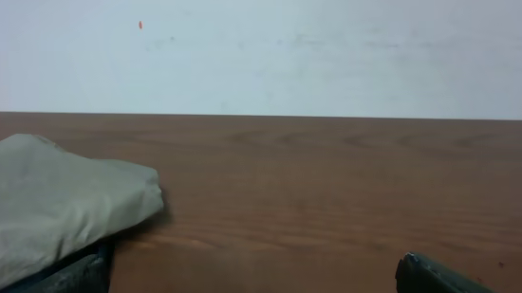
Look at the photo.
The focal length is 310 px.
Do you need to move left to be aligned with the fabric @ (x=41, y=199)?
yes
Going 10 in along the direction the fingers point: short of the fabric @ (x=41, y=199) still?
no
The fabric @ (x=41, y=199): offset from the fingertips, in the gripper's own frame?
left by 7.3 in, down by 3.0 in, forward by 6.1 in
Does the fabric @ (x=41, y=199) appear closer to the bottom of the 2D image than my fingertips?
no
